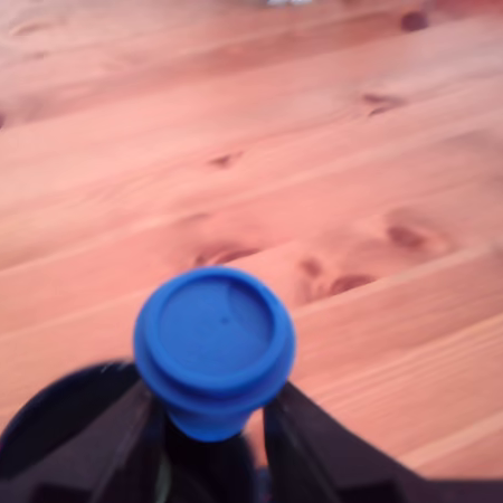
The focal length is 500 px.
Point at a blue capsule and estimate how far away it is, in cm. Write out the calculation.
Location: (216, 345)
Opposite edges: (156, 290), (267, 402)
Apparent span = sqrt((267 - 156)**2 + (402 - 290)**2) = 158 px
True span ~ 3.5 cm
Depth = focal length * true span / apparent span = 500 * 3.5 / 158 = 11.1 cm
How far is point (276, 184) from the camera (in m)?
0.359
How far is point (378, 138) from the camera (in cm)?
38.8
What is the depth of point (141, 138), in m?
0.394
